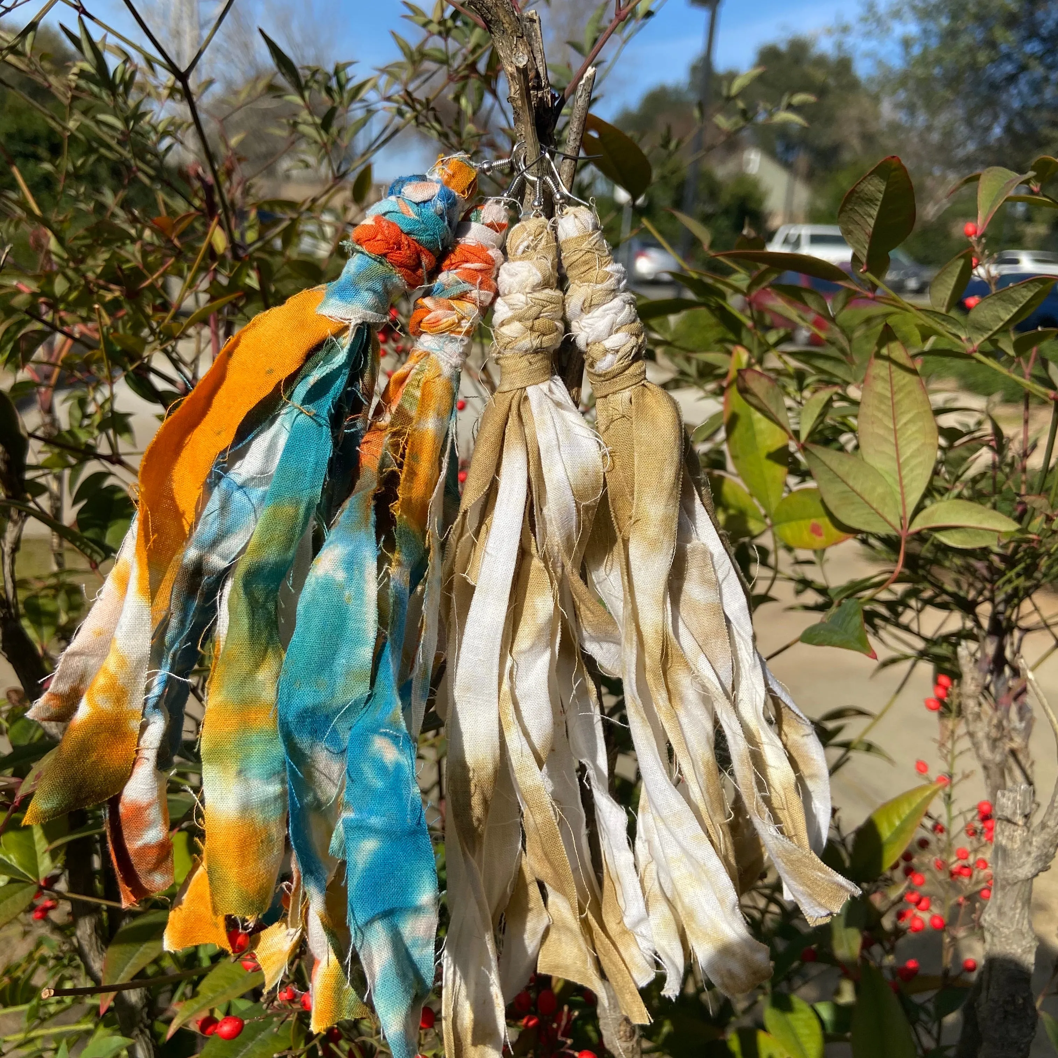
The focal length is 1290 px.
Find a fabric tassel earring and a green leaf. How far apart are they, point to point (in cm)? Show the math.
Fabric tassel earring: at (690, 662), depth ≈ 23.5 cm
Green leaf: at (897, 425), depth ≈ 28.0 cm
Gap across the image ≈ 6.9 cm
Depth gap = 28.0 - 23.5 = 4.5 cm
Distance = √(gap across the image² + depth gap²) = √(6.9² + 4.5²) = 8.2 cm
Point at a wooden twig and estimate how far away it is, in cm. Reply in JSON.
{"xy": [127, 983], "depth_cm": 26.2}
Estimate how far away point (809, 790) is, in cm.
24.8
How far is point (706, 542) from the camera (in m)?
0.24
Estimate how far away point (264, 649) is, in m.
0.22
